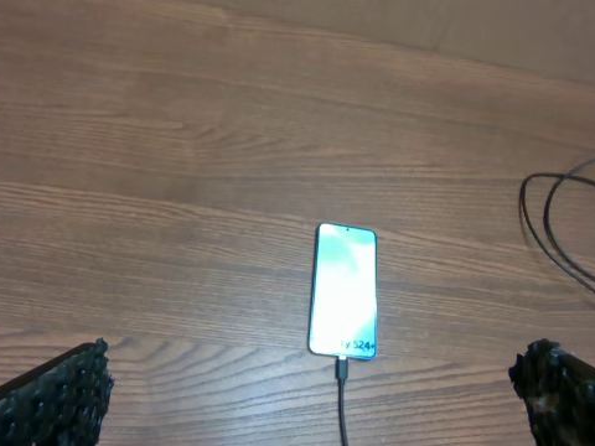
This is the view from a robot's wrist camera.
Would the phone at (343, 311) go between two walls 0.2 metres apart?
yes
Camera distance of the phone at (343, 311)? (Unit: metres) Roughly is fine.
0.46 metres
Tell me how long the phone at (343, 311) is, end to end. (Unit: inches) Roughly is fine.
6 inches
